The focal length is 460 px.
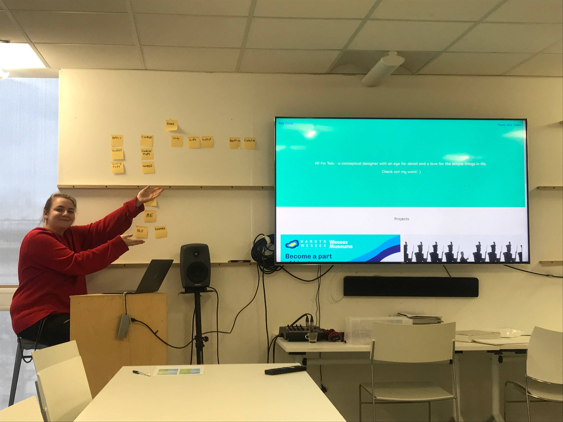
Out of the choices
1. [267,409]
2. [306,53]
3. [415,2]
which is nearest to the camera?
[267,409]

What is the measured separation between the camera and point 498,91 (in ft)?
12.8

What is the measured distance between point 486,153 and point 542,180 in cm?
61

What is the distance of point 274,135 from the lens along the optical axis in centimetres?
365

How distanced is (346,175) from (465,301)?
4.63 feet

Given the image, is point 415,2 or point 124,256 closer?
point 415,2

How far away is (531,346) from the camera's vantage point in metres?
2.90

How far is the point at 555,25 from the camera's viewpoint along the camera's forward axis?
9.79 feet

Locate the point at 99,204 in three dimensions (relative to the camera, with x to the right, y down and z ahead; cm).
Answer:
(-140, -5, 357)

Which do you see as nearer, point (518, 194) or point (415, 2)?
point (415, 2)

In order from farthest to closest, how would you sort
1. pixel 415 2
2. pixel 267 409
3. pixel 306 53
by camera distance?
1. pixel 306 53
2. pixel 415 2
3. pixel 267 409

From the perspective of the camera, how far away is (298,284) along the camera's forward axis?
3689mm

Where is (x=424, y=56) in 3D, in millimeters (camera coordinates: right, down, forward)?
(1084, -1169, 3518)

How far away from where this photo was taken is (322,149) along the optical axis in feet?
11.8

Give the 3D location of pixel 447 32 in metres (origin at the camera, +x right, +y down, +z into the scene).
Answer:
(1.11, -1.19, 3.09)

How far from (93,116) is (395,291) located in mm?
2733

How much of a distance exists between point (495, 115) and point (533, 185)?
663 millimetres

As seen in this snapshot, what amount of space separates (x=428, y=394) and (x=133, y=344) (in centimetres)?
187

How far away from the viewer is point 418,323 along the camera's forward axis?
3506 mm

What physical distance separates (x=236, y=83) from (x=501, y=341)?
2771 mm

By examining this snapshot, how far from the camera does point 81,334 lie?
290 centimetres

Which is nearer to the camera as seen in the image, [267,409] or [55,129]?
[267,409]

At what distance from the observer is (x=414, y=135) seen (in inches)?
144
